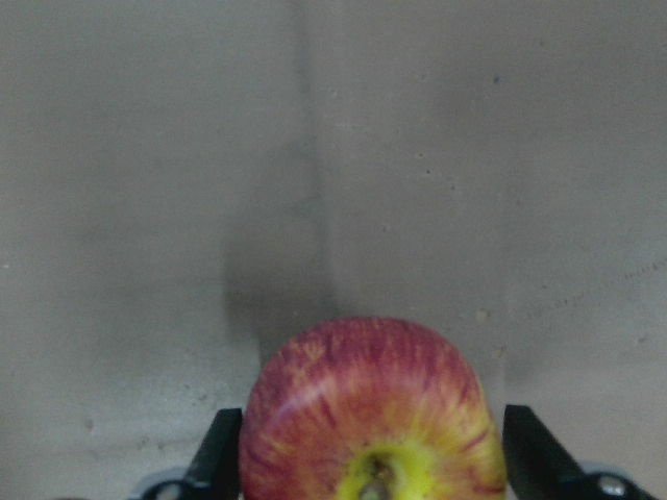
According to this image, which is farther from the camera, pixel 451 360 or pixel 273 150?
pixel 273 150

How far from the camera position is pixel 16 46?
0.152m

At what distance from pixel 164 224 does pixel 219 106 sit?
0.042m

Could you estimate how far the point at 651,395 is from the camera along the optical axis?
16.6 cm

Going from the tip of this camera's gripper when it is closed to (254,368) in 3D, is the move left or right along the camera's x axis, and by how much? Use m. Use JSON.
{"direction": "left", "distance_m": 0.039}

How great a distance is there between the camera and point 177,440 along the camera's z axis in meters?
0.163

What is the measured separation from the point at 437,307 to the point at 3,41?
0.535 ft

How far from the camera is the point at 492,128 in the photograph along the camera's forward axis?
0.514 ft

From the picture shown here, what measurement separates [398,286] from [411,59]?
0.241 feet

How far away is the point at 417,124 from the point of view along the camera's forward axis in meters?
0.156

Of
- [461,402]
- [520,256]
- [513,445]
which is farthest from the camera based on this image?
[520,256]

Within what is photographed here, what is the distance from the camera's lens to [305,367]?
0.108m

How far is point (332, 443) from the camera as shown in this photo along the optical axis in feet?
0.327

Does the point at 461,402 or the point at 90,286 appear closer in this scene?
the point at 461,402

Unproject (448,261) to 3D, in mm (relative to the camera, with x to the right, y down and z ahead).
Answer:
(38, 3, 160)

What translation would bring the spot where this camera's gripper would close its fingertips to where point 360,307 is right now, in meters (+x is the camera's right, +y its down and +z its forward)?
(-0.004, -0.039, 0.000)

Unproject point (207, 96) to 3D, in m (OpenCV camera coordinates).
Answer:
(-0.040, -0.050, 0.154)

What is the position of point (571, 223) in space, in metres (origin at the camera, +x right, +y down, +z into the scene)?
(0.078, -0.009, 0.160)

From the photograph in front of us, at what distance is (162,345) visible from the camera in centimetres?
16.0

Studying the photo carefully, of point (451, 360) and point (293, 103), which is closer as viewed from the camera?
point (451, 360)

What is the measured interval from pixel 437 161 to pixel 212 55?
79 millimetres

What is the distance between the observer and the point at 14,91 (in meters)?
0.153

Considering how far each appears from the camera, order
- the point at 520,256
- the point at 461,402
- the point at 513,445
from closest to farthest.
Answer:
the point at 461,402 < the point at 513,445 < the point at 520,256

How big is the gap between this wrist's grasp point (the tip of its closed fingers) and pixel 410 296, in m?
0.045

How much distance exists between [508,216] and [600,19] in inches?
2.73

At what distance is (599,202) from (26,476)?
0.702ft
